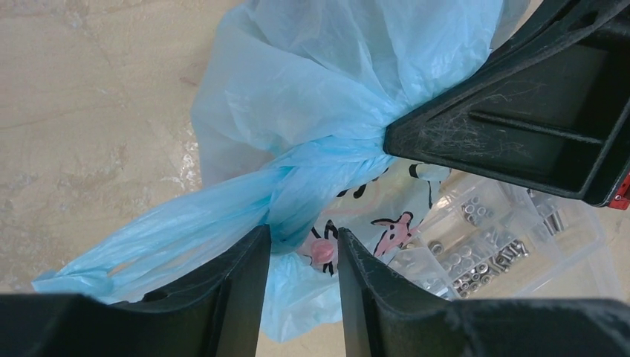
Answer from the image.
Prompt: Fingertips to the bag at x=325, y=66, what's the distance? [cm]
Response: about 7.5cm

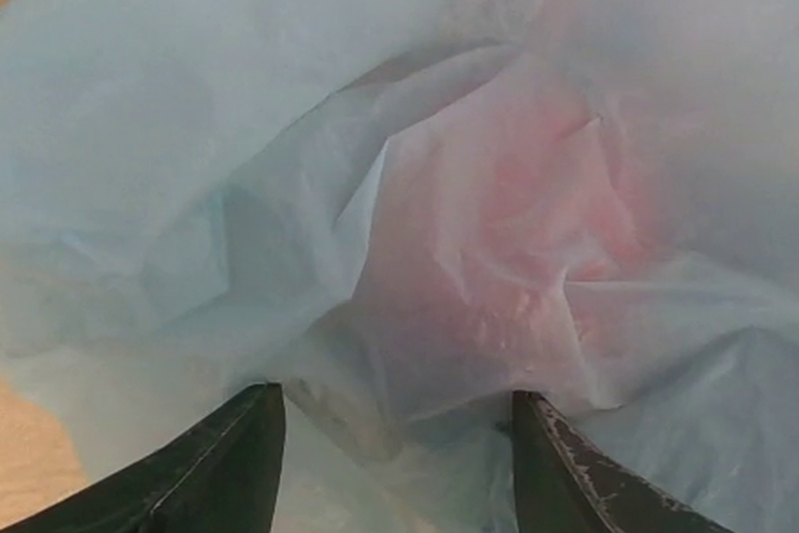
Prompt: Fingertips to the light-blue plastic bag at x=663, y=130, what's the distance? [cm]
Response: about 8.9cm

